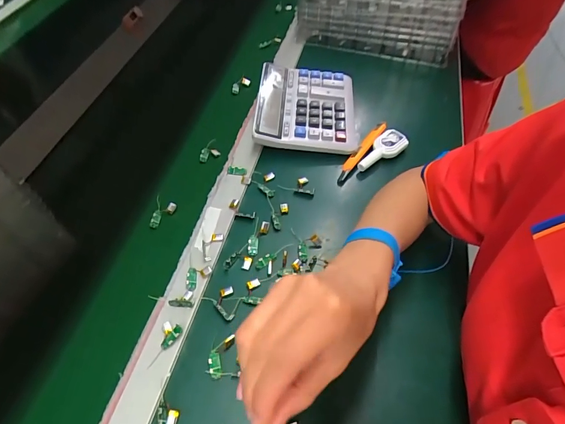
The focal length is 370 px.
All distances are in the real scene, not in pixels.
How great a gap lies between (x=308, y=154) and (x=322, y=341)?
37.6 centimetres

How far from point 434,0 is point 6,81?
3.934 feet

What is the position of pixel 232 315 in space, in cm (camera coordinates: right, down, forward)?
(-5.6, 11.5, 40.9)

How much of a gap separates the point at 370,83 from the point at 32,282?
62.5 cm

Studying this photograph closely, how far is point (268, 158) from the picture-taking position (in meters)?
0.551

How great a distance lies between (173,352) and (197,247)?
131mm

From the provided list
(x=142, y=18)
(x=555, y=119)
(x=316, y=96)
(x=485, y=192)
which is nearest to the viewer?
(x=555, y=119)

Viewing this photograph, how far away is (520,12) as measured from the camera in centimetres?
87.6

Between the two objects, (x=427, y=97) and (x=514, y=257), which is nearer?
(x=514, y=257)

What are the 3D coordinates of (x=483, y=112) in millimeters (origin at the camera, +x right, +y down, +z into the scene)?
(603, -299, 1120)

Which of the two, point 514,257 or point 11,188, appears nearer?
point 514,257

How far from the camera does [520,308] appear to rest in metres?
0.269

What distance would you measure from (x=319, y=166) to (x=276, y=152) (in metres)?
0.067

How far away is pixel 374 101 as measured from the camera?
27.34 inches

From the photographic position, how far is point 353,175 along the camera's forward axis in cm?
52.9

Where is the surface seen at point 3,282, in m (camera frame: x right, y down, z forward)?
(-0.316, 0.080, 0.413)

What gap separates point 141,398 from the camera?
1.207 feet

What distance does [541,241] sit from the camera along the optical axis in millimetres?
228

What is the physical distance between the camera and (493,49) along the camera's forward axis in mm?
942

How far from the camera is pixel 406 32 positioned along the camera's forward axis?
0.657 m

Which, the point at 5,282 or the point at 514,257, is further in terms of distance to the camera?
the point at 5,282

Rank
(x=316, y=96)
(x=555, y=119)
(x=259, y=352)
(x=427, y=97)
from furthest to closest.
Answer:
(x=427, y=97)
(x=316, y=96)
(x=555, y=119)
(x=259, y=352)

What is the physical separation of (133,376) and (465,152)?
0.405 metres
